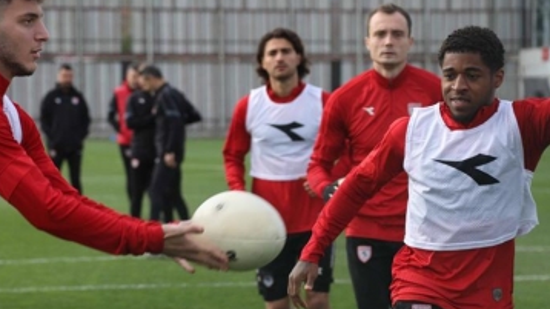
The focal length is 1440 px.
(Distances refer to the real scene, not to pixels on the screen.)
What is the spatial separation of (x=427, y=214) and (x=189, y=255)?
167 cm

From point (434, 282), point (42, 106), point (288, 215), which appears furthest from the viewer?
point (42, 106)

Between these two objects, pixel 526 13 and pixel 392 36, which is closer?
pixel 392 36

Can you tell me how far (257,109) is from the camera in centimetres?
1020

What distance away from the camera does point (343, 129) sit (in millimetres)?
8422

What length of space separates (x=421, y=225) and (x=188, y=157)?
3494cm

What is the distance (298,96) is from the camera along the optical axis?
10177 mm

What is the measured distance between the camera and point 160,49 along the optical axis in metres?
59.4

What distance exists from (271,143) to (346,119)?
1.78 metres

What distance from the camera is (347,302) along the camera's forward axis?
14.1 metres

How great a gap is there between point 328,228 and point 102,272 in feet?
34.6

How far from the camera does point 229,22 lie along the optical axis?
5986 cm

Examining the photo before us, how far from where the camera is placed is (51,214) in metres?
4.63

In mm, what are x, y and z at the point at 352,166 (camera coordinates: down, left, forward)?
(73, -461, 8577)

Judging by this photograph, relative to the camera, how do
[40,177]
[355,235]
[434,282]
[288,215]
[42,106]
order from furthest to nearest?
[42,106] → [288,215] → [355,235] → [434,282] → [40,177]

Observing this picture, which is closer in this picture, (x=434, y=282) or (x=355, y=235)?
(x=434, y=282)

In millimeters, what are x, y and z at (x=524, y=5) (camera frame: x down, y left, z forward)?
(-6165, -10335, 59894)

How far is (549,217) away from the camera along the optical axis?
74.6 ft

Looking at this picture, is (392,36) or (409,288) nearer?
(409,288)

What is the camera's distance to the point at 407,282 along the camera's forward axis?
6151mm

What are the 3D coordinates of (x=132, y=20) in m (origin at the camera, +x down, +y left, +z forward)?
(-5.45, 5.80, 59.21)

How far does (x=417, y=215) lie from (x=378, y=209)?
1930mm

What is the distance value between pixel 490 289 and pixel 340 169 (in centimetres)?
281
